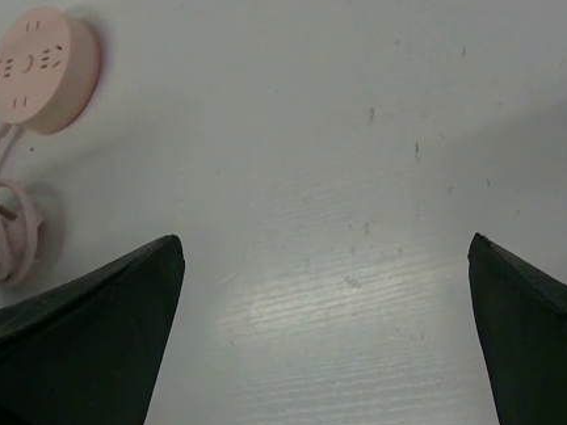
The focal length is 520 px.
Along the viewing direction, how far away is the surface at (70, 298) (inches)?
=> ~4.1 in
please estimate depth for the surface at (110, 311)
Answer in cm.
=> ~11.0 cm
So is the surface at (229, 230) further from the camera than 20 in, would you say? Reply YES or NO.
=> NO
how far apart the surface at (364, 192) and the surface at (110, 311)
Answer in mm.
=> ~201 mm
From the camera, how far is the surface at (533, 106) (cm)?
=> ~25.0 cm
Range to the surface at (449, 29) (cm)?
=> ~28.0 cm
